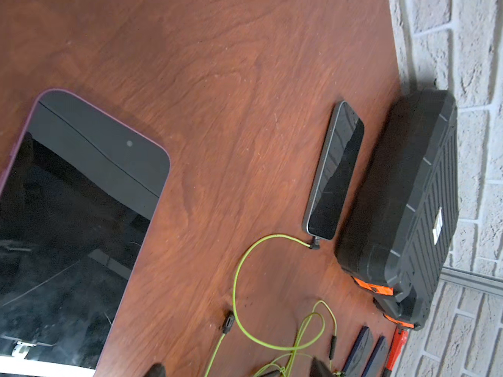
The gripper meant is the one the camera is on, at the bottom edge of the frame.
Exercise: find the lateral displacement from the fingertips to the case located at (x=400, y=196). Give it in inches.
Answer: Taken left-right from the claw, the case located at (x=400, y=196) is located 8.2 inches to the right.
The case located at (x=400, y=196): how far in front of the fingers, along the direction the hand points, in inches?
Answer: Counting only the direction the gripper points, the case located at (x=400, y=196) is ahead of the jaw tips by 9.7 inches.
